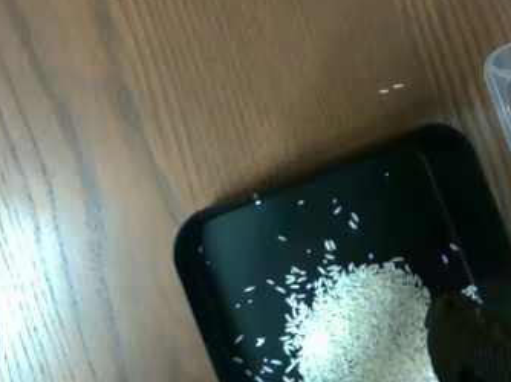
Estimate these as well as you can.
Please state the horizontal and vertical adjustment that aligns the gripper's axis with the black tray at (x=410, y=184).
The in-plane displacement from the gripper axis to the black tray at (x=410, y=184) amounts to 13.1 cm to the right and 9.2 cm down.
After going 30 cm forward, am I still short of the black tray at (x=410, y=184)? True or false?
false
